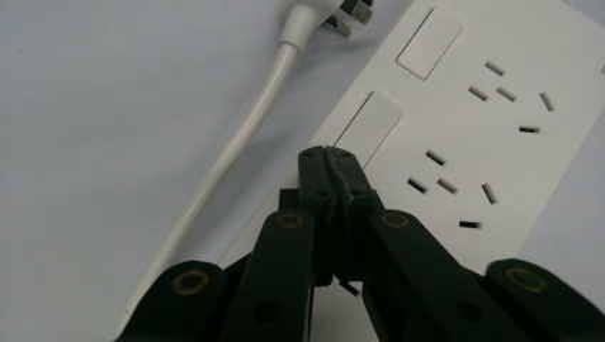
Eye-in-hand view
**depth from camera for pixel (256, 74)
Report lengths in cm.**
It's 14.4 cm away.

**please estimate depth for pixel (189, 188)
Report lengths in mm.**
About 136 mm.

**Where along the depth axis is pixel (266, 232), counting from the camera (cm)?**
About 6.9 cm from the camera.

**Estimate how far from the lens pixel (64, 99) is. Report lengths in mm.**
140 mm.

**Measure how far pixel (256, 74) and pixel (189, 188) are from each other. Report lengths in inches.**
~2.4 in

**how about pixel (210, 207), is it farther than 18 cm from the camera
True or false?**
False.

